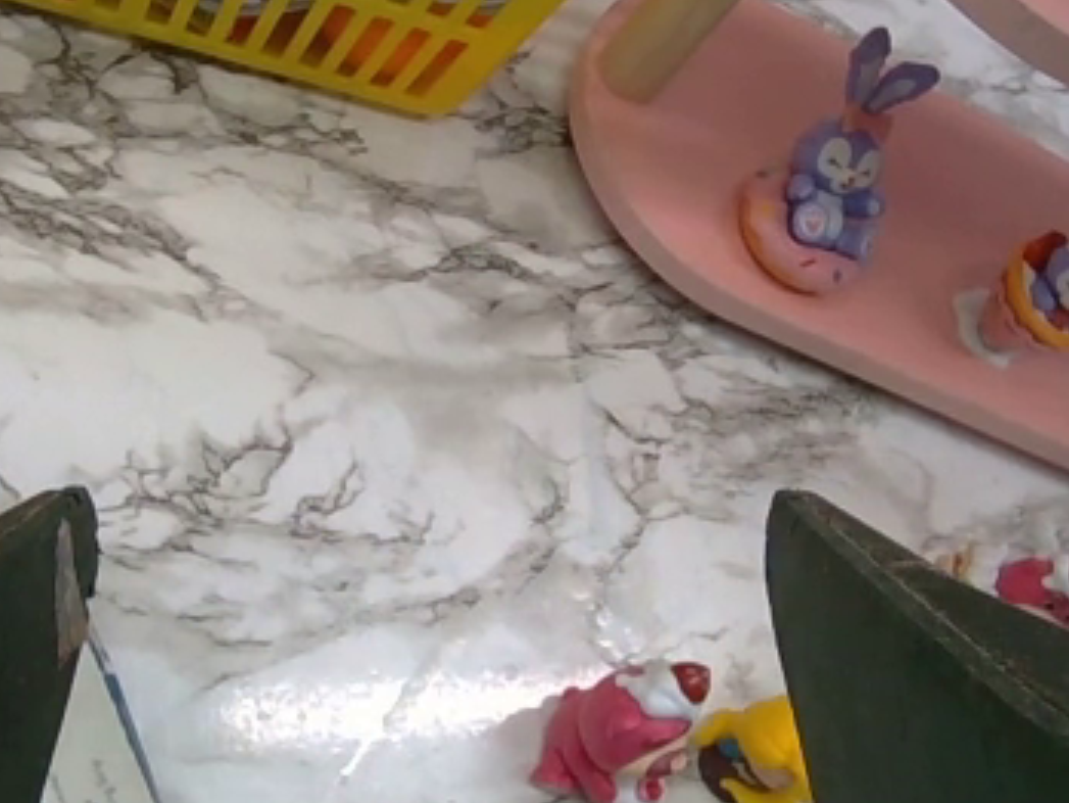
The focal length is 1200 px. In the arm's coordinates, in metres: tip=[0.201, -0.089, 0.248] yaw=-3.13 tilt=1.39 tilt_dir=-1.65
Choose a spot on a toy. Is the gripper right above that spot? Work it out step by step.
Toy: pixel (813, 213)
Spot straight below the gripper: (132, 782)
Error right in the picture ≈ 0.232 m
Error up in the picture ≈ 0.226 m
Picture right, in the arm's axes = (cos(yaw), sin(yaw)) = (cos(-3.13), sin(-3.13)) = (-1.000, -0.012)
Picture up, in the arm's axes = (-sin(yaw), cos(yaw)) = (0.012, -1.000)
Move = error right × picture right + error up × picture up = 0.232 × (-1.000, -0.012) + 0.226 × (0.012, -1.000) = (-0.229, -0.229) m
Target = tip + move = (0.201, -0.089) + (-0.229, -0.229) = (-0.028, -0.318) m
Length of the move = √((-0.229)² + (-0.229)²) = 0.324 m
Lined up (within 0.02 m)? 0.324 ≥ 0.02, so no
